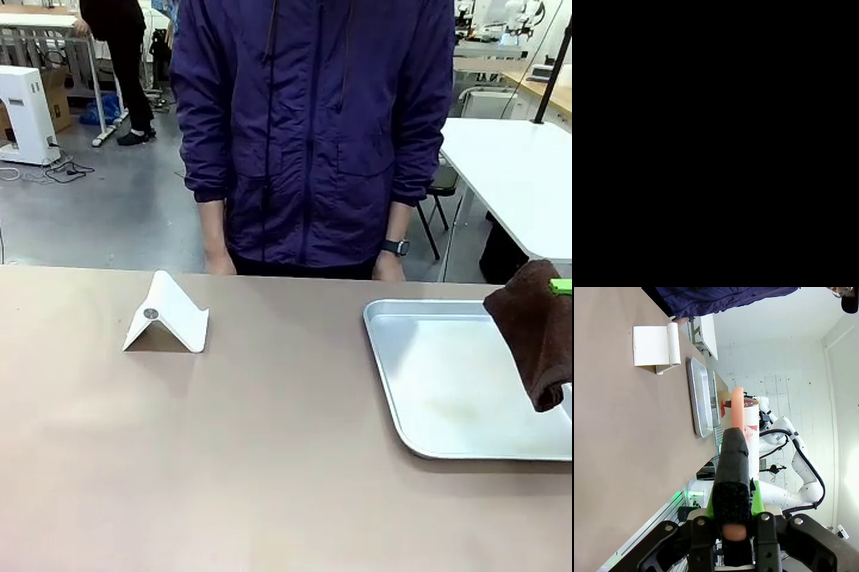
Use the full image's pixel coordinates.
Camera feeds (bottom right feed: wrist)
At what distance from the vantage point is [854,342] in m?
2.396

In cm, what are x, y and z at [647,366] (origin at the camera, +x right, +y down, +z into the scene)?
(-17.7, -16.3, 52.1)

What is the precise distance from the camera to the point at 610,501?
32.7 cm

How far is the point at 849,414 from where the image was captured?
290.4 cm

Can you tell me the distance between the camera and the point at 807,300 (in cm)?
243.7

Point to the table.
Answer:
[590, 436]

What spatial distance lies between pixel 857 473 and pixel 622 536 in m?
3.282

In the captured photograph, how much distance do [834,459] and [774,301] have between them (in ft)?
9.844

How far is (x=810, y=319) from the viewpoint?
292.1 cm

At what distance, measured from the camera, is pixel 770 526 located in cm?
9.9

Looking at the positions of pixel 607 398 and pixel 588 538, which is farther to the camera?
pixel 607 398

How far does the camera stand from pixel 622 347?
0.407m

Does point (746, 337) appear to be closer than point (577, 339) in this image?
No

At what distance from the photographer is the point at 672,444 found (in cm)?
63.9

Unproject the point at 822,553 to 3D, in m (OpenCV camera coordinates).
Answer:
(0.048, 0.057, 0.078)

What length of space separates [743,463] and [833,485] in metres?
4.378

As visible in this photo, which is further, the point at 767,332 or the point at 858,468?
the point at 767,332

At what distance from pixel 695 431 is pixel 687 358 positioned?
32.0 centimetres
